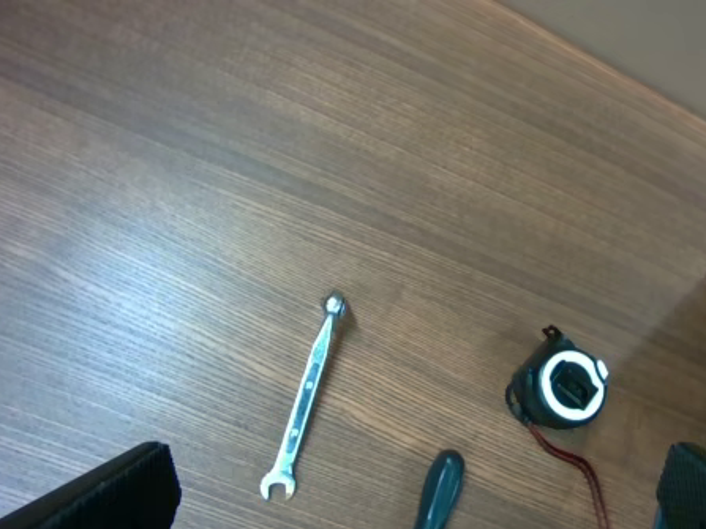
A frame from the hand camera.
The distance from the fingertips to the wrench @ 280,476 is 23.8 cm.
